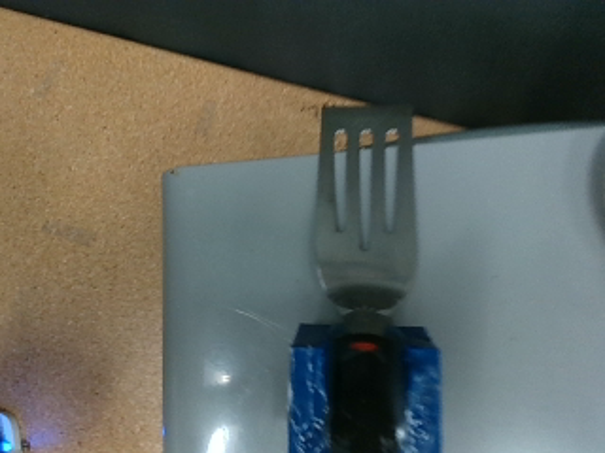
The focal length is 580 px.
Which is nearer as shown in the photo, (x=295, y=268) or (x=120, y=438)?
(x=295, y=268)

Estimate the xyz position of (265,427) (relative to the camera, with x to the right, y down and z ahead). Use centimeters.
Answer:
(-1.8, 7.8, 22.4)

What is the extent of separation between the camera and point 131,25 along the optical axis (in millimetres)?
550

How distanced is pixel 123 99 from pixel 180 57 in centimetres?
6.8

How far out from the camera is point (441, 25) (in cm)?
41.6

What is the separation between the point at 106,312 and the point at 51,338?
0.164ft

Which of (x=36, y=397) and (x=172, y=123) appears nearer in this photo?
(x=36, y=397)

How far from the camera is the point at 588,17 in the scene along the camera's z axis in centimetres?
36.4

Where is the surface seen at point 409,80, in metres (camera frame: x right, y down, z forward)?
(0.082, -0.123, 0.491)

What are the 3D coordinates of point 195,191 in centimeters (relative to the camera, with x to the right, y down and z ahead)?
(-5.2, -1.5, 25.7)

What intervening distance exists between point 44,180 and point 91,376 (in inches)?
7.38

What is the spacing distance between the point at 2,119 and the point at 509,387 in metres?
0.529

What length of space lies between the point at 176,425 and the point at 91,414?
28.4cm

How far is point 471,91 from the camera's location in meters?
0.480

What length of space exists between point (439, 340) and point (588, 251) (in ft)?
0.234

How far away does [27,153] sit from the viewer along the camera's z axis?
547 mm

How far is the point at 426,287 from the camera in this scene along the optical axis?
0.235 metres

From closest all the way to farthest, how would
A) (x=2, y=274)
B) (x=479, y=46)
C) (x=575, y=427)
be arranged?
(x=575, y=427), (x=479, y=46), (x=2, y=274)

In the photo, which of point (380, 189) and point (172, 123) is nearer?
point (380, 189)

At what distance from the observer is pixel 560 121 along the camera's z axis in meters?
0.480

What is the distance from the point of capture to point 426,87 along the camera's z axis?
1.620ft

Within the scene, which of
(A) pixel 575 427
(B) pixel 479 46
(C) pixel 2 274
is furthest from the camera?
(C) pixel 2 274

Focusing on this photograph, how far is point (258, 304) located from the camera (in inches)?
9.40
